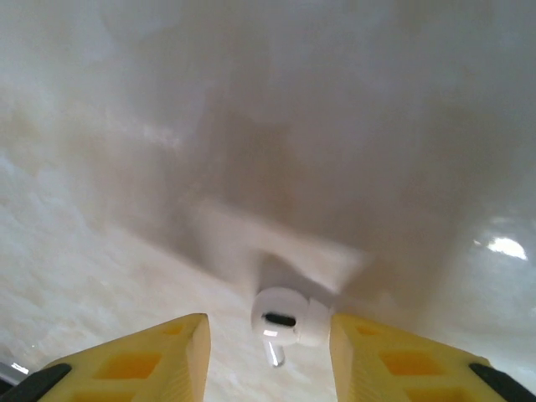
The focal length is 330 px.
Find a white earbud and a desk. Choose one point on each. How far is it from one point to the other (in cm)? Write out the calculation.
White earbud: pixel (283, 319), depth ≈ 9.0 cm
Desk: pixel (100, 167), depth ≈ 9.7 cm
Offset across the image ≈ 6.8 cm
Depth offset = 9.7 - 9.0 = 0.7 cm
Straight-line distance = √(offset across the image² + depth offset²) = √(6.8² + 0.7²) = 6.8 cm
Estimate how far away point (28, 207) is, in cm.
12.0
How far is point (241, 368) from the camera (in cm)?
12.7
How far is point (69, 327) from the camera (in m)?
0.16
